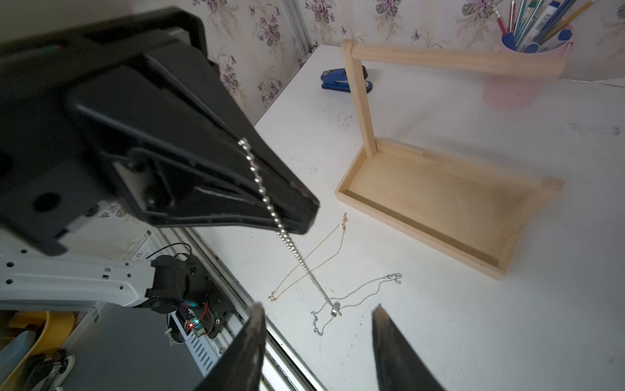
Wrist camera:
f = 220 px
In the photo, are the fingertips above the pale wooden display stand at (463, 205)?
no

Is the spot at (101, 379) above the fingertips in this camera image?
no

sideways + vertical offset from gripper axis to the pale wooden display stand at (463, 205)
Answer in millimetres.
right by 268 and down by 108

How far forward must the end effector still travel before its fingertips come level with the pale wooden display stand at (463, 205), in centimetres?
28.9

